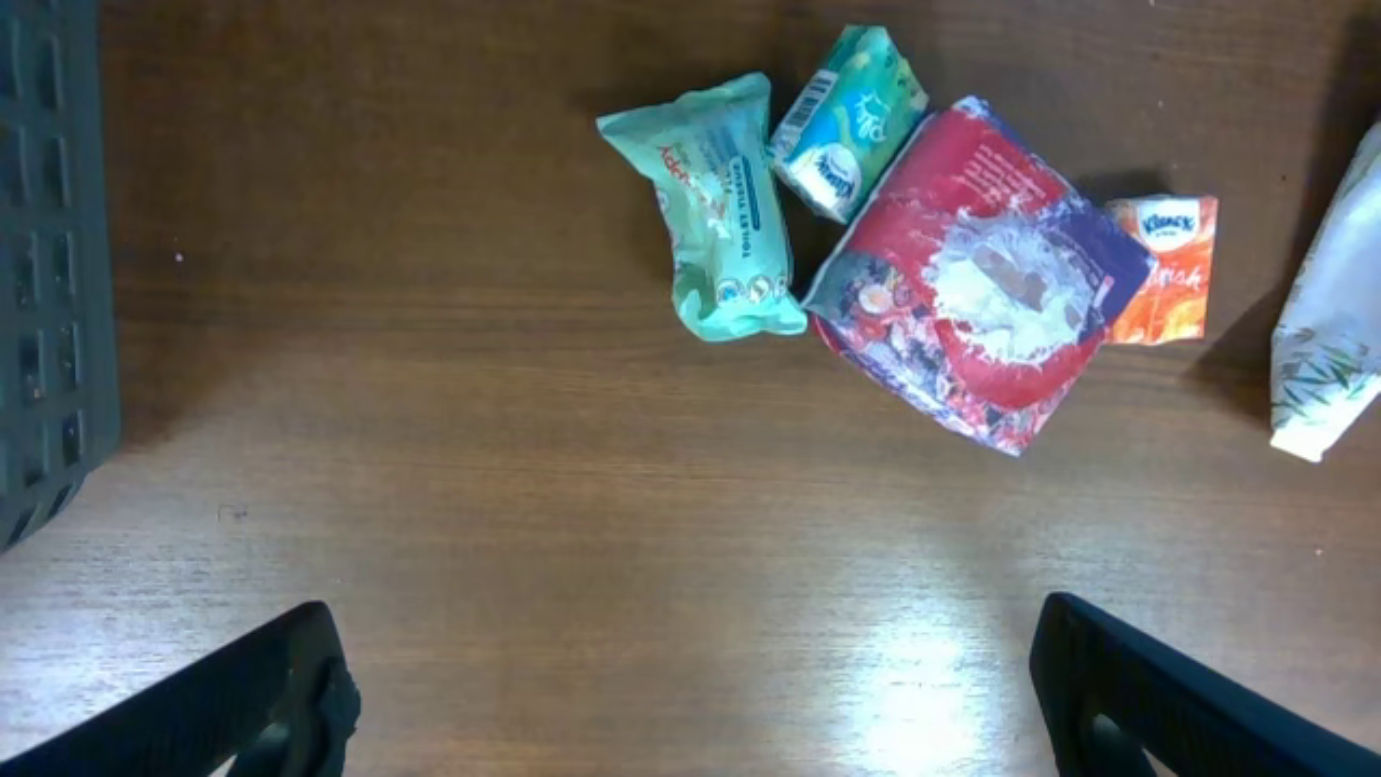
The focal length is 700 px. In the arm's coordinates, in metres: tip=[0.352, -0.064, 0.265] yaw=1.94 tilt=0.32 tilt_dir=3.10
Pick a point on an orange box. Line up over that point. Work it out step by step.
Orange box: pixel (1172, 223)
Going straight down, the gripper lands at: (617, 370)
Offset right in the picture ~ 0.290 m
Offset up in the picture ~ 0.080 m
Picture right, in the arm's axes = (cos(yaw), sin(yaw)) = (cos(1.94), sin(1.94)) = (-0.361, 0.933)
Picture up, in the arm's axes = (-sin(yaw), cos(yaw)) = (-0.933, -0.361)
Move = offset right * picture right + offset up * picture up = 0.290 * (-0.361, 0.933) + 0.080 * (-0.933, -0.361) = (-0.179, 0.242) m
Target = tip + move = (0.352, -0.064) + (-0.179, 0.242) = (0.173, 0.178) m
Length of the move = sqrt((-0.179)**2 + 0.242**2) = 0.301 m
Lined up already (within 0.02 m)? 0.301 >= 0.02, so no
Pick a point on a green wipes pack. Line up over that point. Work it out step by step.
Green wipes pack: pixel (693, 139)
Going straight down, the gripper lands at: (617, 370)
Offset right in the picture ~ 0.034 m
Offset up in the picture ~ 0.109 m
Picture right, in the arm's axes = (cos(yaw), sin(yaw)) = (cos(1.94), sin(1.94)) = (-0.361, 0.933)
Picture up, in the arm's axes = (-sin(yaw), cos(yaw)) = (-0.933, -0.361)
Move = offset right * picture right + offset up * picture up = 0.034 * (-0.361, 0.933) + 0.109 * (-0.933, -0.361) = (-0.114, -0.008) m
Target = tip + move = (0.352, -0.064) + (-0.114, -0.008) = (0.238, -0.072) m
Length of the move = sqrt((-0.114)**2 + (-0.008)**2) = 0.114 m
Lined up already (within 0.02 m)? 0.114 >= 0.02, so no
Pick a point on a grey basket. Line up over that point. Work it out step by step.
Grey basket: pixel (59, 391)
Going straight down, the gripper lands at: (617, 370)
Offset right in the picture ~ -0.229 m
Offset up in the picture ~ 0.001 m
Picture right, in the arm's axes = (cos(yaw), sin(yaw)) = (cos(1.94), sin(1.94)) = (-0.361, 0.933)
Picture up, in the arm's axes = (-sin(yaw), cos(yaw)) = (-0.933, -0.361)
Move = offset right * picture right + offset up * picture up = -0.229 * (-0.361, 0.933) + 0.001 * (-0.933, -0.361) = (0.082, -0.214) m
Target = tip + move = (0.352, -0.064) + (0.082, -0.214) = (0.434, -0.278) m
Length of the move = sqrt(0.082**2 + (-0.214)**2) = 0.229 m
Lined up already (within 0.02 m)? 0.229 >= 0.02, so no
